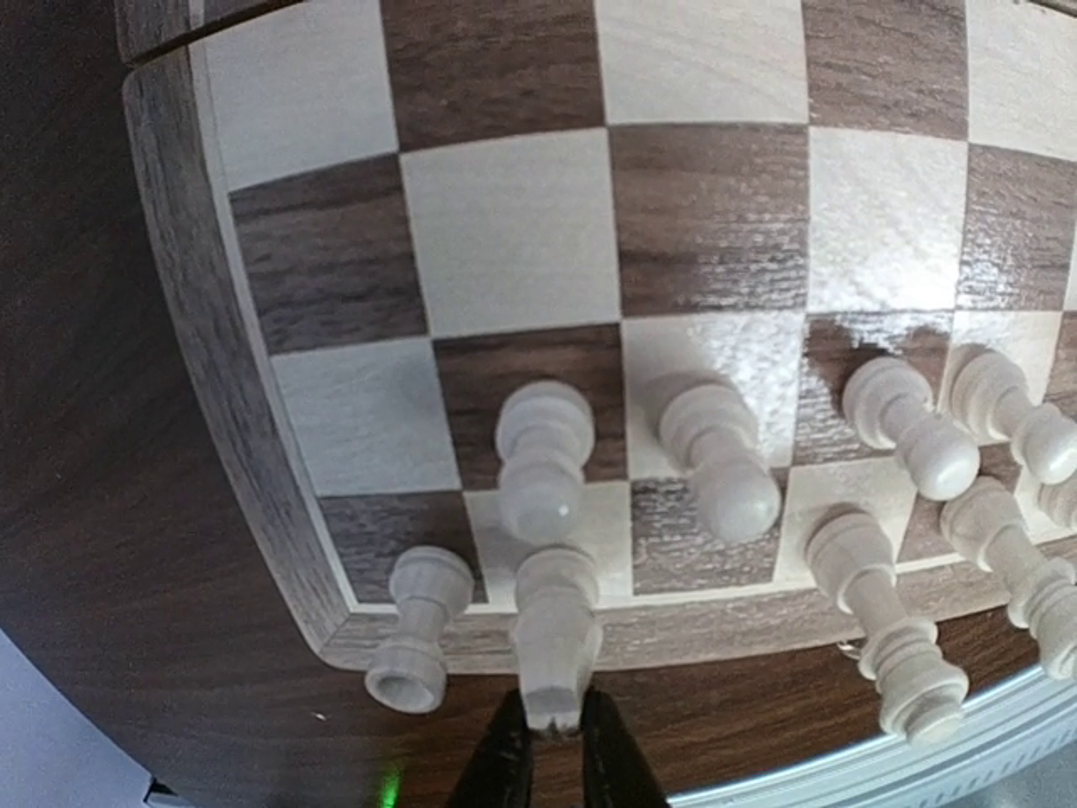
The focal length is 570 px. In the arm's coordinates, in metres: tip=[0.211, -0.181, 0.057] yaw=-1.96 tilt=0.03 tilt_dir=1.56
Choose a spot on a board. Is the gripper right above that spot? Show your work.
Board: at (197, 337)
Where the gripper would land: (564, 613)
Offset right in the picture ≈ -0.067 m
Offset up in the picture ≈ 0.063 m
Picture right, in the arm's axes = (cos(yaw), sin(yaw)) = (cos(-1.96), sin(-1.96)) = (-0.379, -0.925)
Picture up, in the arm's axes = (-sin(yaw), cos(yaw)) = (0.925, -0.379)
Move = offset right × picture right + offset up × picture up = -0.067 × (-0.379, -0.925) + 0.063 × (0.925, -0.379) = (0.084, 0.038) m
New position = tip + move = (0.211, -0.181) + (0.084, 0.038) = (0.295, -0.143) m
Length of the move = √(0.084² + 0.038²) = 0.092 m
Lined up (within 0.02 m)? 0.092 ≥ 0.02, so no
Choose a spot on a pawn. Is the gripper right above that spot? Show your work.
Pawn: at (542, 451)
Where the gripper would land: (564, 613)
Offset right in the picture ≈ -0.002 m
Offset up in the picture ≈ 0.051 m
Picture right, in the arm's axes = (cos(yaw), sin(yaw)) = (cos(-1.96), sin(-1.96)) = (-0.379, -0.925)
Picture up, in the arm's axes = (-sin(yaw), cos(yaw)) = (0.925, -0.379)
Move = offset right × picture right + offset up × picture up = -0.002 × (-0.379, -0.925) + 0.051 × (0.925, -0.379) = (0.048, -0.017) m
New position = tip + move = (0.211, -0.181) + (0.048, -0.017) = (0.259, -0.198) m
Length of the move = √(0.048² + (-0.017)²) = 0.051 m
Lined up (within 0.02 m)? 0.051 ≥ 0.02, so no
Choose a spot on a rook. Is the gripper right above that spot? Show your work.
Rook: at (421, 628)
Where the gripper would land: (564, 613)
Offset right in the picture ≈ -0.025 m
Offset up in the picture ≈ 0.014 m, after correcting for the viewing angle (in raw pixels, the point is below the landing spot)
Picture right, in the arm's axes = (cos(yaw), sin(yaw)) = (cos(-1.96), sin(-1.96)) = (-0.379, -0.925)
Picture up, in the arm's axes = (-sin(yaw), cos(yaw)) = (0.925, -0.379)
Move = offset right × picture right + offset up × picture up = -0.025 × (-0.379, -0.925) + 0.014 × (0.925, -0.379) = (0.022, 0.018) m
New position = tip + move = (0.211, -0.181) + (0.022, 0.018) = (0.233, -0.163) m
Length of the move = √(0.022² + 0.018²) = 0.028 m
Lined up (within 0.02 m)? 0.028 ≥ 0.02, so no
